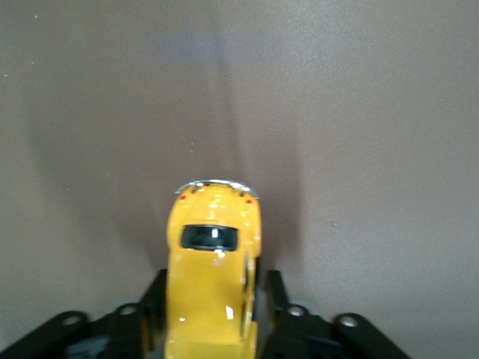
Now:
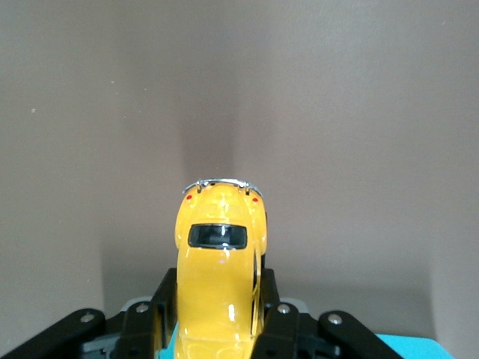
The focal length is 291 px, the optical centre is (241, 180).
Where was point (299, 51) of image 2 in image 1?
out of view
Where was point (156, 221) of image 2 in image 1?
[96, 258]
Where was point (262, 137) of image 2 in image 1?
[272, 83]
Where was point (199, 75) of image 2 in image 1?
out of view
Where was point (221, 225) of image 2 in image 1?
moved
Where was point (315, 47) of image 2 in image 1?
out of view
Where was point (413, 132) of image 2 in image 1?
out of view
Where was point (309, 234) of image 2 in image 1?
[375, 250]
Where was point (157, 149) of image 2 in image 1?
[79, 127]
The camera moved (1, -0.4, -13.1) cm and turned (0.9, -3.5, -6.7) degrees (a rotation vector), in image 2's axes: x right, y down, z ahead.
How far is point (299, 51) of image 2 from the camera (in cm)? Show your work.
Match in image 1: out of view, so can't triangulate
Depth by eye ≈ 26.5 cm
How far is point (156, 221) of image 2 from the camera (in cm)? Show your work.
Match in image 1: (96, 258)
Lens distortion: small
Without the rotation = (96, 258) rotated by (-0.9, 3.5, 6.7) degrees = (109, 245)
Disparity in x = 109 − 156 = -47 px
Pixels from centre = 109 − 241 = -132 px
Depth = (focal length × move right − pixels from centre × move ahead) ÷ disparity = (291 × 1 − (-132) × (-13.1)) ÷ (-47) = (291 − 1729.2) ÷ (-47) = -1438.2 ÷ (-47) = 30.6 cm
